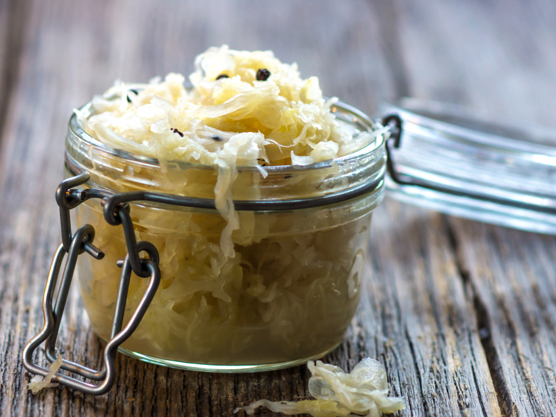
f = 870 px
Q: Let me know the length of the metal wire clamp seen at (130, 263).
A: 10.3 cm
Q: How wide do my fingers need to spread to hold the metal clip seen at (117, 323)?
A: 2.4 cm
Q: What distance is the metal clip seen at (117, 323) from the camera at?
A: 22.0 cm
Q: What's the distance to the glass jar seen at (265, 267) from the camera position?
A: 22.3 cm
